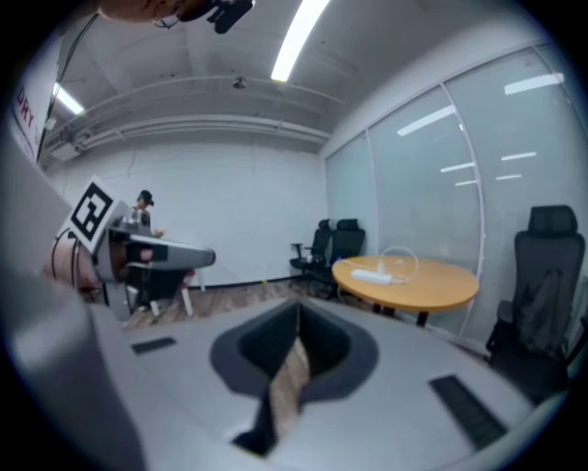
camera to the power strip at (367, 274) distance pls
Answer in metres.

0.69 meters from the camera.

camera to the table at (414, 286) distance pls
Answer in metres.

0.54 meters from the camera.

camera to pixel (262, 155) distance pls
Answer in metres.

2.29 meters from the camera.

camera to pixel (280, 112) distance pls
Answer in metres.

2.19 meters from the camera.

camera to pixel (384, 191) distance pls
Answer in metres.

1.39 meters from the camera.

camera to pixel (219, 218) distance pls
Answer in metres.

2.11 meters from the camera.

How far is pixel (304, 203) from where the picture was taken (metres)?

The depth is 2.56 meters.

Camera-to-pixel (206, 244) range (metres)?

Pixel (206, 244) sits about 2.05 meters away.

